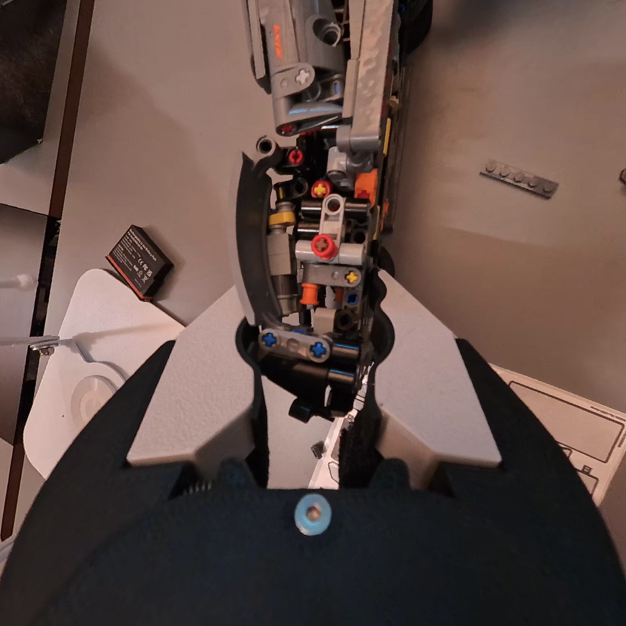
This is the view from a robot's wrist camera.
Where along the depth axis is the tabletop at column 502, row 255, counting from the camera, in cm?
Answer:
17.7 cm.
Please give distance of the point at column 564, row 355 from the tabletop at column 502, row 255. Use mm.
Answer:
66 mm.
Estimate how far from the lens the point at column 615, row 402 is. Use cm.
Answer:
16.3 cm.
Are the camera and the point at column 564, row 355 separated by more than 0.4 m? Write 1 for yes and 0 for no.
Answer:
0
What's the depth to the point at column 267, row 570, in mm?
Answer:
45 mm.
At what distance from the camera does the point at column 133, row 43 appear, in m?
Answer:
0.262 m.
